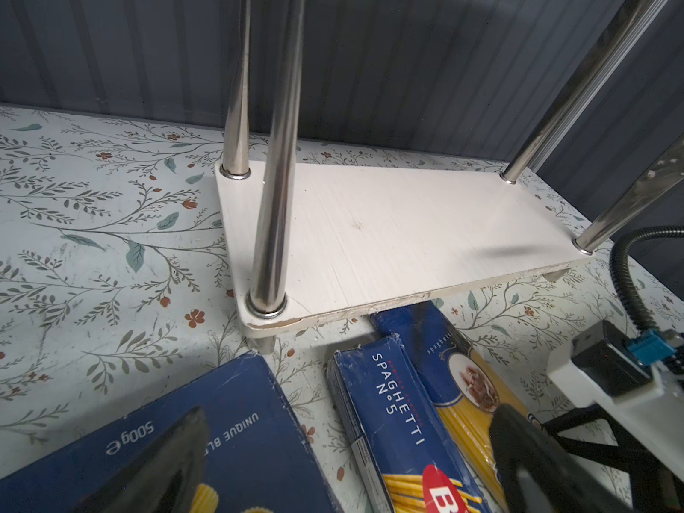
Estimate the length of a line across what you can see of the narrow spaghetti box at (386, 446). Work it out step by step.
Physical size ~ 7.1 cm
Edge pixels: (356, 462), (439, 419)
Size in the image = sqrt((439 - 356)**2 + (462 - 419)**2) = 93 px
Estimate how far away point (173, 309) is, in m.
0.259
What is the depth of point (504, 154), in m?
0.808
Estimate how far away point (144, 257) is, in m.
0.284
